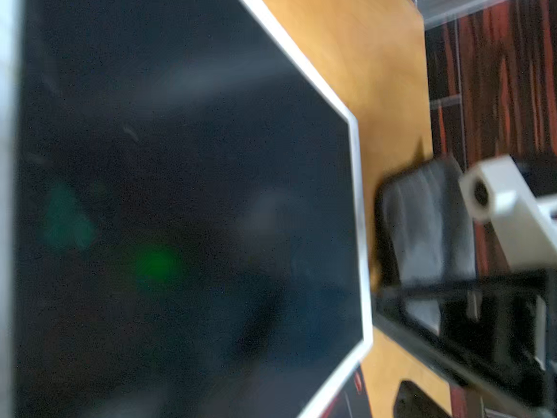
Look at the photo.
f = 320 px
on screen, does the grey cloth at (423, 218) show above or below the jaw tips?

Above

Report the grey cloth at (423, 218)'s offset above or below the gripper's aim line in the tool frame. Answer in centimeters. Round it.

Down 6 centimeters

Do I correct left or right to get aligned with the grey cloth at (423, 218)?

Right

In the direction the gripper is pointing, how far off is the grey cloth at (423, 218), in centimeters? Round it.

23 centimeters

